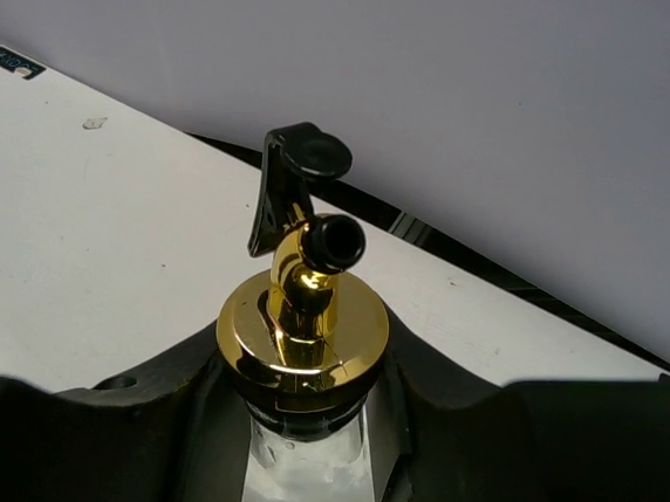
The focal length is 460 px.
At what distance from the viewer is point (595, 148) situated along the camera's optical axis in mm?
348

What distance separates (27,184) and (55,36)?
232mm

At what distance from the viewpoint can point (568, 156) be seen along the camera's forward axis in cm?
36.6

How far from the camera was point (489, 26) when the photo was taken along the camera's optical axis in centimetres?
32.9

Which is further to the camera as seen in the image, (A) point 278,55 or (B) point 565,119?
(A) point 278,55

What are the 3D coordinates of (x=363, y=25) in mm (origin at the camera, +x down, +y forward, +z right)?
(-192, 387, 24)

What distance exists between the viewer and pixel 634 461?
30mm

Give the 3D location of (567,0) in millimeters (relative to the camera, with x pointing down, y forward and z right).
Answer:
(-160, 289, 148)

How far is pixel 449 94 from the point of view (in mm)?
390

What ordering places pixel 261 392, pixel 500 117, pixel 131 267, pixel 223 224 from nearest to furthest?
pixel 261 392, pixel 500 117, pixel 131 267, pixel 223 224

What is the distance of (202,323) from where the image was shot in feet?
1.47

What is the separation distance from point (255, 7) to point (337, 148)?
0.40m

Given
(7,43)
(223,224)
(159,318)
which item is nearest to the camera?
(159,318)

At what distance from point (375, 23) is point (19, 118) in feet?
1.69

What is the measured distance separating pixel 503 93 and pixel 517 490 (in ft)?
1.24

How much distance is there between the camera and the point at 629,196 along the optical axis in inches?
14.12

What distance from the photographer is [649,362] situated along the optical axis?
1.465 feet

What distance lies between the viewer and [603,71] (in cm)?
30.7

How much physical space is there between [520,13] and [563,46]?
37 millimetres

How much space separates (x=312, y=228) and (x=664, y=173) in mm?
347

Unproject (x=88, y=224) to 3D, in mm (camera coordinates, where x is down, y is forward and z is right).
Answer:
(-30, 513, -278)

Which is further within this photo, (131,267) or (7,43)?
(7,43)

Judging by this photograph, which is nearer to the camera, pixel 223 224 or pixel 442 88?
pixel 442 88
